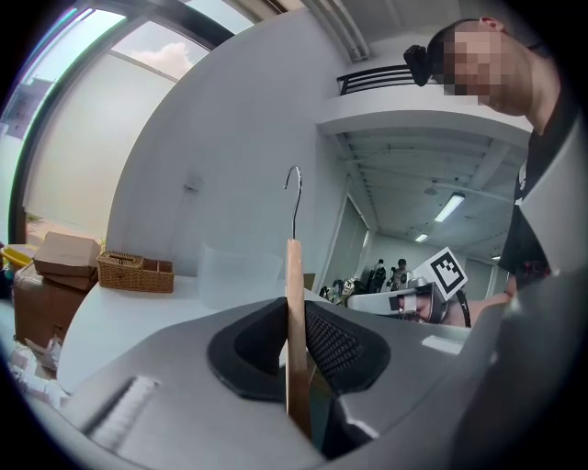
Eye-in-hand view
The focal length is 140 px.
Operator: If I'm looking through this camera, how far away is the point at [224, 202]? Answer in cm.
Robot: 82.9 centimetres
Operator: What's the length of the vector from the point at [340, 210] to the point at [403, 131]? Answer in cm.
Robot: 148.0 centimetres
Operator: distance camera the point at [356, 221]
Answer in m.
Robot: 3.945 metres
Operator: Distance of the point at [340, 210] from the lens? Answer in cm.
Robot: 226.1 centimetres
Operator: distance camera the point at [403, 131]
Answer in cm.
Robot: 119.6 centimetres
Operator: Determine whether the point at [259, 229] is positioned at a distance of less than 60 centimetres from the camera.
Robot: no
